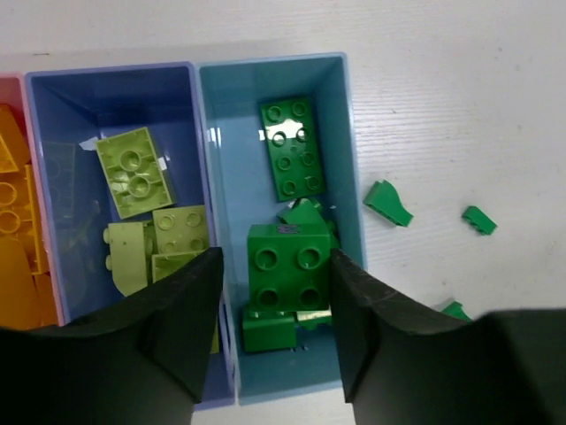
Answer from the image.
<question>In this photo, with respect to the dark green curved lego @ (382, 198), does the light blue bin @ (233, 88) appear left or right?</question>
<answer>Left</answer>
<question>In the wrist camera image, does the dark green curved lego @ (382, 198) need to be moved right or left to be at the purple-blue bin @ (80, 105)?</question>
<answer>Left</answer>
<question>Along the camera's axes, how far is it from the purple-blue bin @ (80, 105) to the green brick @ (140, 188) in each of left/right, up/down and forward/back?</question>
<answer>Right: 1.0 inches, then down: 1.7 inches, then forward: 0.8 inches</answer>
